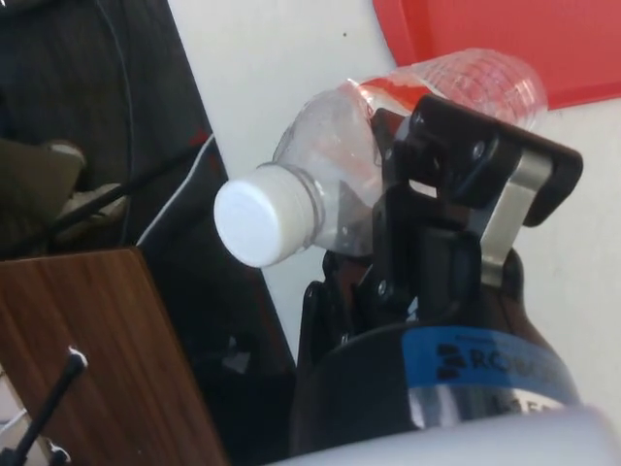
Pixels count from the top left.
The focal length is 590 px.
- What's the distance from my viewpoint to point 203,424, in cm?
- 89.4cm.
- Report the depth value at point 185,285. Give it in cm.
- 183.8cm.
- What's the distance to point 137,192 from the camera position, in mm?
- 1632mm.
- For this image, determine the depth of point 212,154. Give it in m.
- 1.554m.
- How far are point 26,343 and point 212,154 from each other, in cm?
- 73.9cm.
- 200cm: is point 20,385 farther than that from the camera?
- No.
